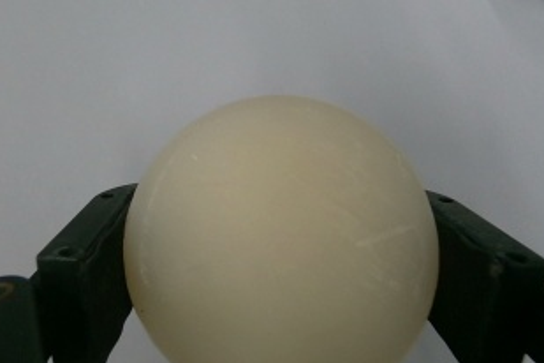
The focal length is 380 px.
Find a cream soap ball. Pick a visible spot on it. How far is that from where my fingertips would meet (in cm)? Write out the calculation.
Where the fingertips would meet: at (262, 201), depth ≈ 11.2 cm
Cream soap ball: at (280, 244), depth ≈ 7.0 cm
Ahead = object depth − fingertip depth = 7.0 − 11.2 = -4.2 cm
Right of the fingertips ≈ 0.0 cm
Down from the fingertips ≈ 0.5 cm
Straight-line distance = √(ahead² + right² + down²) = √((-4.2)² + 0.0² + 0.5²) = 4.2 cm
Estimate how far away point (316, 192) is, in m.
0.071
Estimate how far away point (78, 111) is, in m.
0.132
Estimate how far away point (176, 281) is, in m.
0.073
